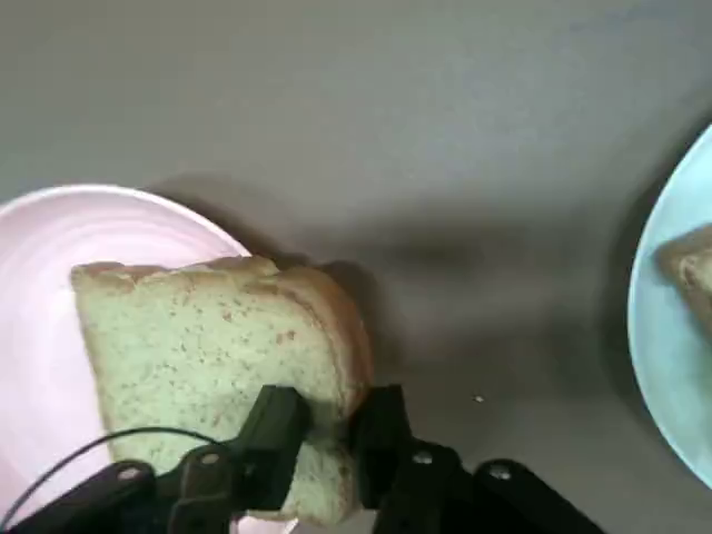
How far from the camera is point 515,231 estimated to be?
17.5 cm

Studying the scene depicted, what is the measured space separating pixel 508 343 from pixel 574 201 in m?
0.063

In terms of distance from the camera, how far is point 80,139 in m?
0.213

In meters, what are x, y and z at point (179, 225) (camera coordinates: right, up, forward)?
(-0.079, 0.020, 0.188)

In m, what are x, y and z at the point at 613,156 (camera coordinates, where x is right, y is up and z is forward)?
(0.096, 0.044, 0.162)

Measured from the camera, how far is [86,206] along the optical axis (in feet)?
0.632

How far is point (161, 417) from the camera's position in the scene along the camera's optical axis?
17.9 centimetres

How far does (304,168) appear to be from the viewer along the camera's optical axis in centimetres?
19.0

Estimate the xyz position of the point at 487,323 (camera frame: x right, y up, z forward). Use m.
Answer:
(0.055, -0.022, 0.184)

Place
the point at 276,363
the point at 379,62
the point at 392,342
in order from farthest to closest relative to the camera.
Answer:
the point at 392,342, the point at 379,62, the point at 276,363

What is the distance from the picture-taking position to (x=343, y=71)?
7.03 inches

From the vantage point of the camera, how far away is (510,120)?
0.168 metres

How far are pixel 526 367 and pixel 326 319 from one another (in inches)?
3.77

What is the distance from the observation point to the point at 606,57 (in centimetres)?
15.6

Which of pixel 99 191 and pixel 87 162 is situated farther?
pixel 87 162

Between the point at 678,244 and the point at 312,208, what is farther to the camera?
the point at 312,208

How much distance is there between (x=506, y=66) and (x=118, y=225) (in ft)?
0.594

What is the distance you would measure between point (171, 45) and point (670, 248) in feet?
0.723

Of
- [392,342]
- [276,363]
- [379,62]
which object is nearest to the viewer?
[276,363]

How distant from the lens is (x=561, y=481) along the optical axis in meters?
0.189

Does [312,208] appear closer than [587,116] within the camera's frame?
No

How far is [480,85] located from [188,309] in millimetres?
142

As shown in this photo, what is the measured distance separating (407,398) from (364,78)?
0.142 meters
